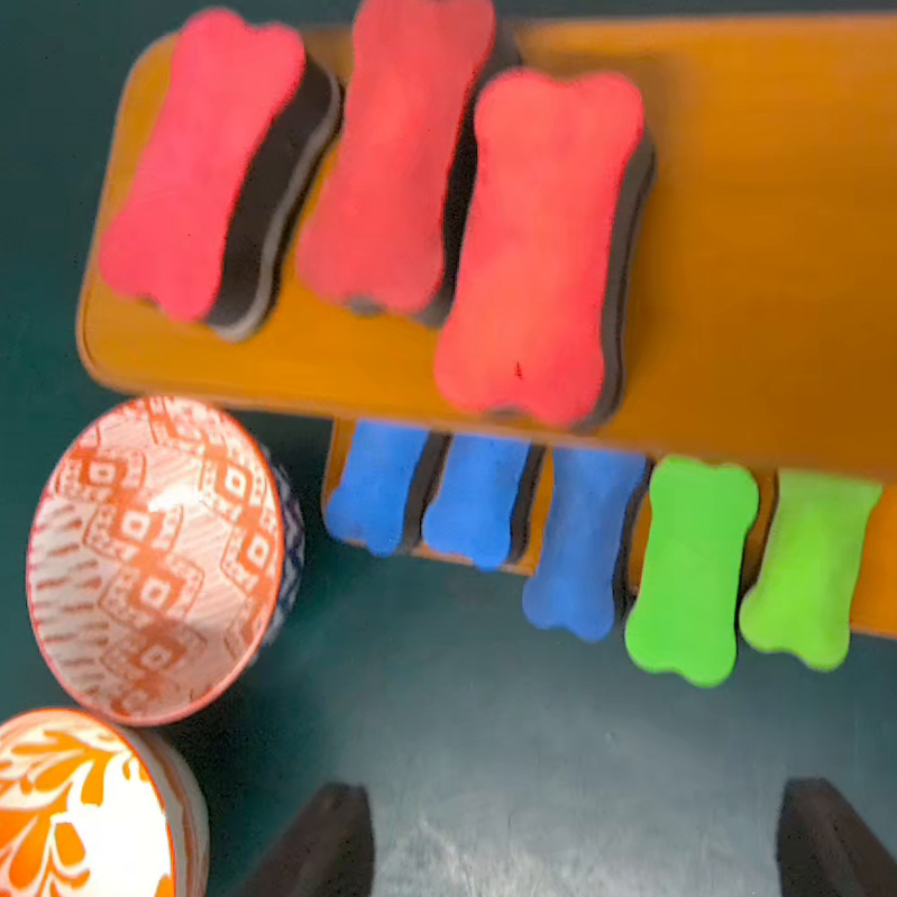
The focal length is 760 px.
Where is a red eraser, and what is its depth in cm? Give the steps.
Location: (527, 354)
Edge pixels: (522, 412), (568, 81)
Size in the image = √((568 - 522)² + (412 - 81)²) = 334 px
Actual size ≈ 6.7 cm
Distance from the camera = focal length × actual size / size in the image = 760 × 6.7 / 334 = 15.2 cm
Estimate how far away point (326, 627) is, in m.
0.33
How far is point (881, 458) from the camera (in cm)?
15.4
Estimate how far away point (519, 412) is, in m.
0.16
